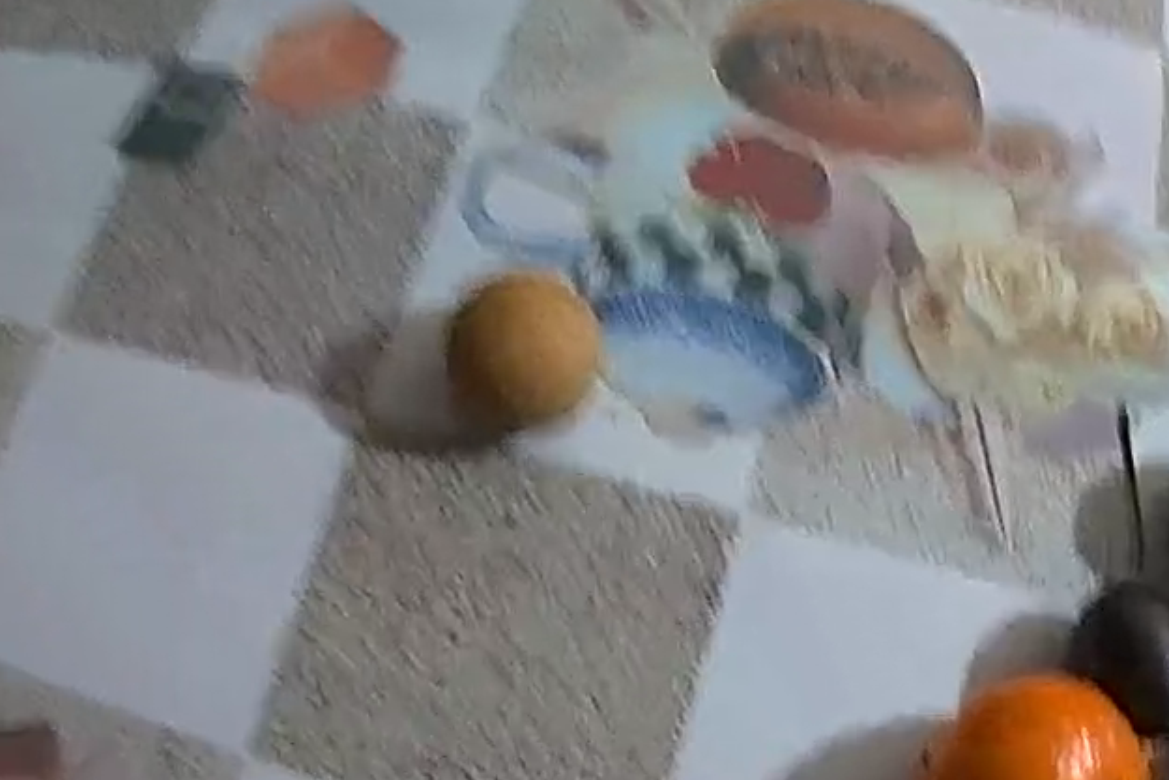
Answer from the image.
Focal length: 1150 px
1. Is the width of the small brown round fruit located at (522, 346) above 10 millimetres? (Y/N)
Y
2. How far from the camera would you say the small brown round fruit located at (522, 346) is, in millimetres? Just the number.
176
